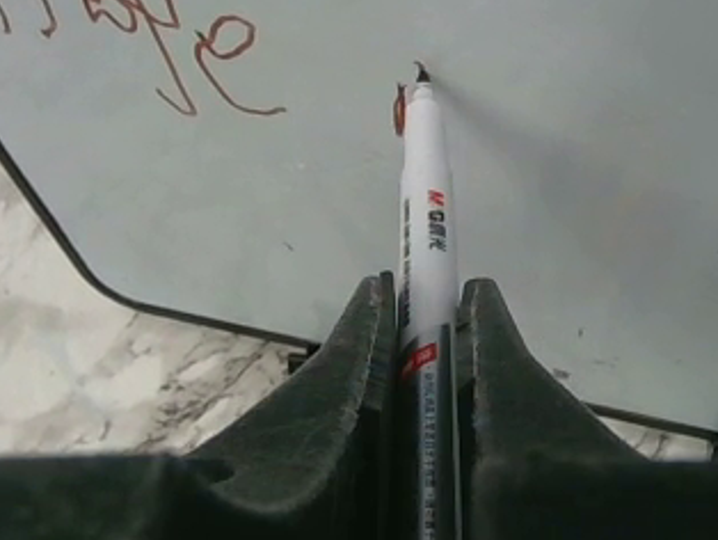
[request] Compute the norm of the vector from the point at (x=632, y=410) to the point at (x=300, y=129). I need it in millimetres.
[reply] I get 140 millimetres.
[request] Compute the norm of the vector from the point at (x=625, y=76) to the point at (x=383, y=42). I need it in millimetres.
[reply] I get 53 millimetres.
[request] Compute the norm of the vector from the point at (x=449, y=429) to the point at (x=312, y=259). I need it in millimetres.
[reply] I get 173 millimetres.
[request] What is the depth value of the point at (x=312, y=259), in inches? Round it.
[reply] The depth is 11 inches.
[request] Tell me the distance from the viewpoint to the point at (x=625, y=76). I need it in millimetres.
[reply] The depth is 176 millimetres.
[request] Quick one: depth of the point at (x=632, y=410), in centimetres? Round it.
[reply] I'd say 28 centimetres.
